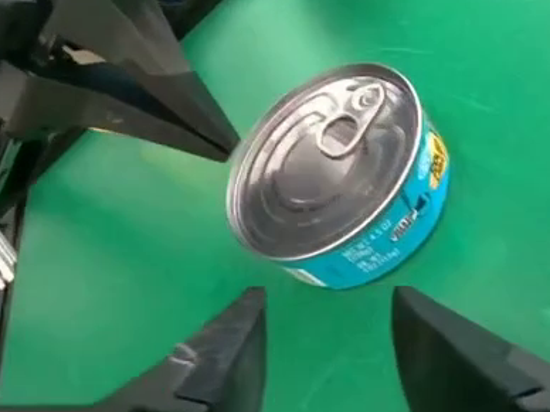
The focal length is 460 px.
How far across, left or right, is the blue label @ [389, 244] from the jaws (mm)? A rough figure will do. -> right 21 millimeters
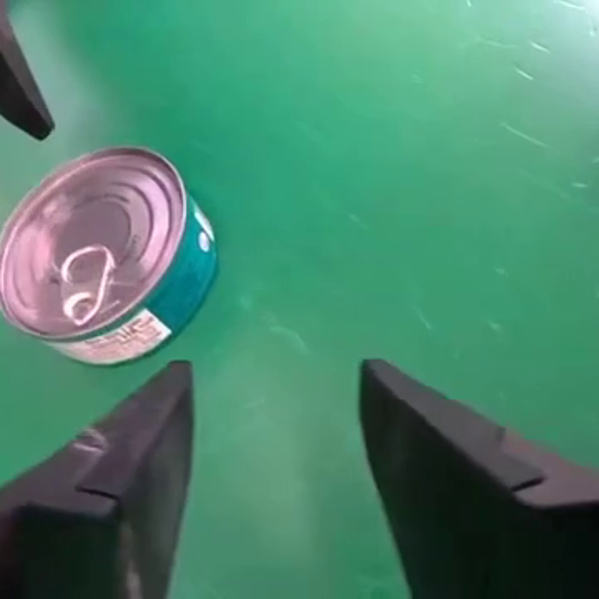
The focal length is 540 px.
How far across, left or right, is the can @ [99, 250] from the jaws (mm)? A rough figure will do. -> left 62 millimeters
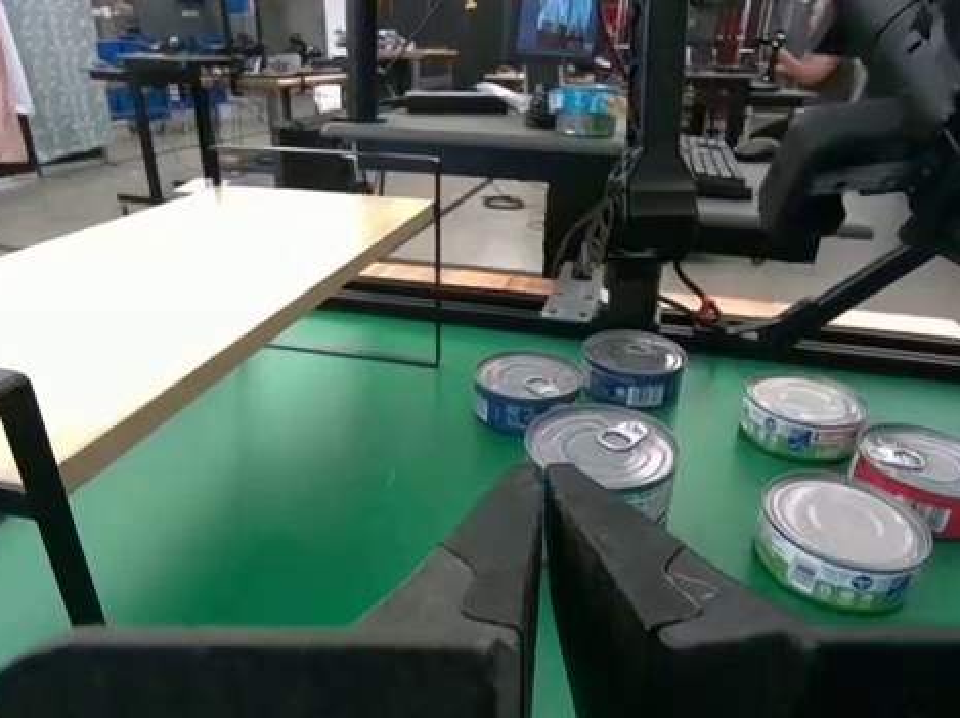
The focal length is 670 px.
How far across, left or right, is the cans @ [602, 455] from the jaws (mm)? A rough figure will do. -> right 55 millimeters
